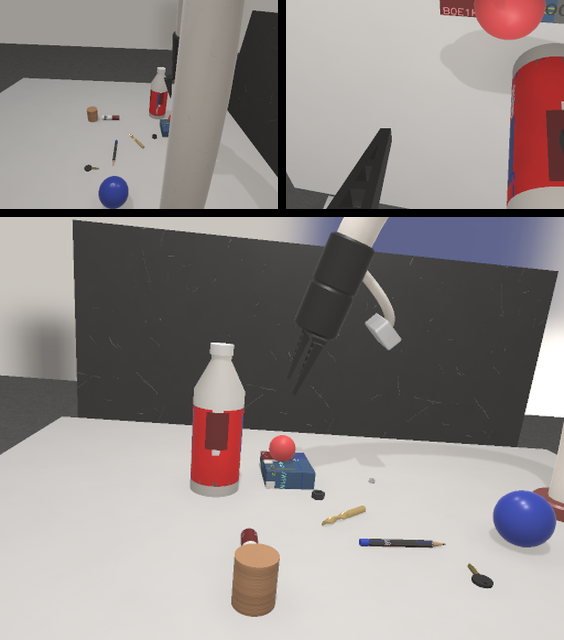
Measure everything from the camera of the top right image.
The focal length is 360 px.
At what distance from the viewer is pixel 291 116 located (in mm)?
428

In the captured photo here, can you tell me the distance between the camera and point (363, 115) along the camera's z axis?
39.6 cm

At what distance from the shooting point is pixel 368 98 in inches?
14.62

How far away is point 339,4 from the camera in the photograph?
28.2 cm

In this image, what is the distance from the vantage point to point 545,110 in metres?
0.23

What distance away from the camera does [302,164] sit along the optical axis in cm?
51.8

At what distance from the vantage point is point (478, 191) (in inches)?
18.81

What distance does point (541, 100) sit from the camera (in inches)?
9.38

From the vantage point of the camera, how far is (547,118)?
22.7 cm
